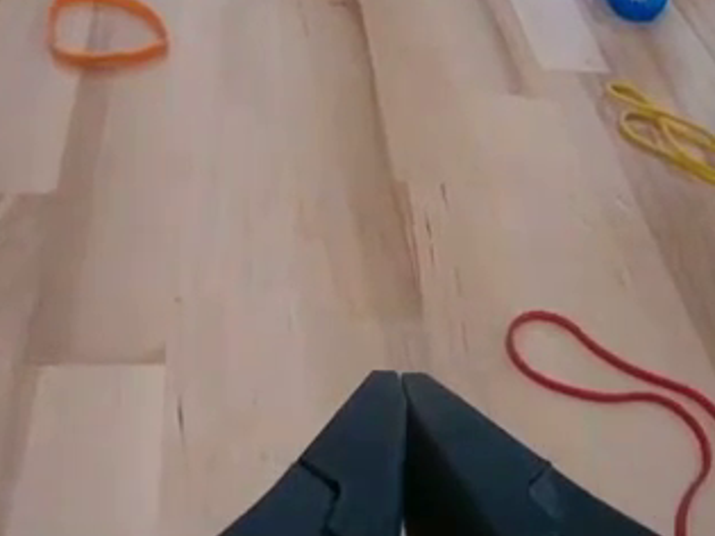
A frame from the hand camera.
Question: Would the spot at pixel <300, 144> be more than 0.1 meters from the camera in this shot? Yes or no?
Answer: Yes

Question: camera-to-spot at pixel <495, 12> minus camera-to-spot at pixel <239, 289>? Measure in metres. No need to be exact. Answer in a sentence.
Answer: Subtracting the depth of the spot at pixel <239, 289> from that of the spot at pixel <495, 12> gives 0.15 meters.

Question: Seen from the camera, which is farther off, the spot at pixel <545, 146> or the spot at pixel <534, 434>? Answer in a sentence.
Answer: Of the spot at pixel <545, 146> and the spot at pixel <534, 434>, the more distant from the viewpoint is the spot at pixel <545, 146>.

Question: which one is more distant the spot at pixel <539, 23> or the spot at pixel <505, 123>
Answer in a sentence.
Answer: Looking at the spot at pixel <539, 23> and the spot at pixel <505, 123>, the one further back is the spot at pixel <539, 23>.

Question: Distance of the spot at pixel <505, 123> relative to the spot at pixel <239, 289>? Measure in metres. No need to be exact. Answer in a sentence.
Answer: The 3D distance between the spot at pixel <239, 289> and the spot at pixel <505, 123> comes to 0.16 meters.

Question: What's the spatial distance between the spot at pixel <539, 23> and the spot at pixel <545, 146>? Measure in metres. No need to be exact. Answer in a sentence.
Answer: As the crow flies, the spot at pixel <539, 23> to the spot at pixel <545, 146> is 0.11 meters.

